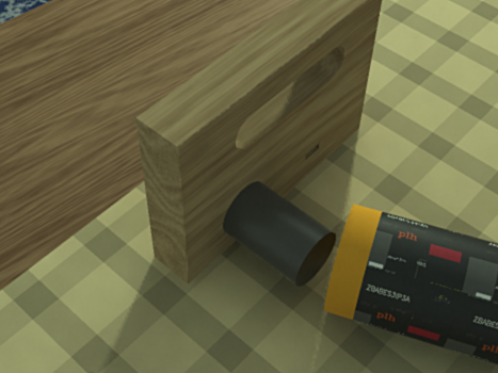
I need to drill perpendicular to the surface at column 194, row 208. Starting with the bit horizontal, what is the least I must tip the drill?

Roughly 0°

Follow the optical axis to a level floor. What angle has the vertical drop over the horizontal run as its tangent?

Roughly 51°

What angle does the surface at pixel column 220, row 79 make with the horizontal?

Roughly 0°

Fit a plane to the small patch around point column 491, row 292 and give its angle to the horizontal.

Roughly 27°

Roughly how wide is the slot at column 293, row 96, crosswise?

Roughly 2.2 cm

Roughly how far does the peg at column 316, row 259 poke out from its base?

Roughly 5.0 cm

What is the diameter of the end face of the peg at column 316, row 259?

Roughly 3.4 cm

